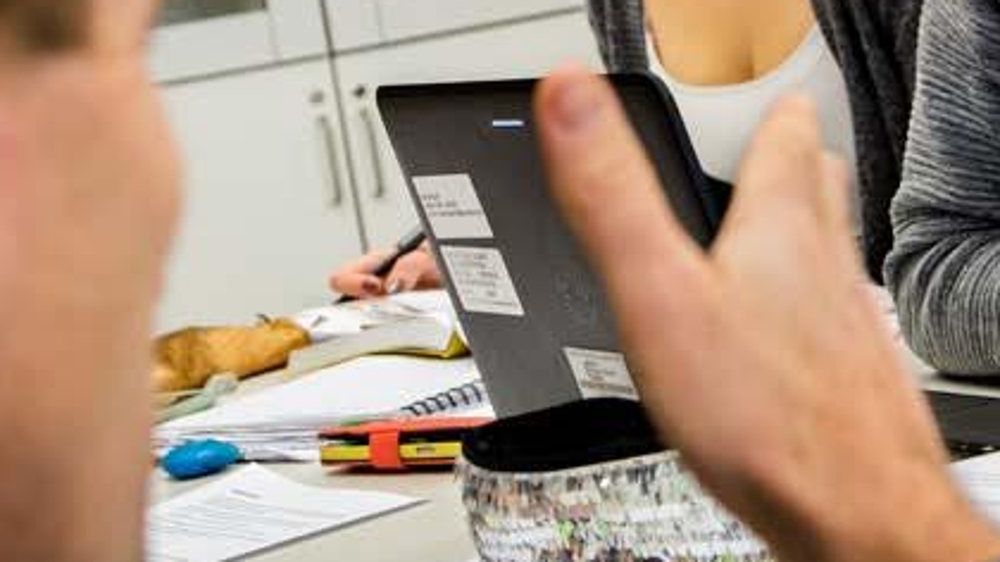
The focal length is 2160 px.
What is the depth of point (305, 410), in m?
1.874
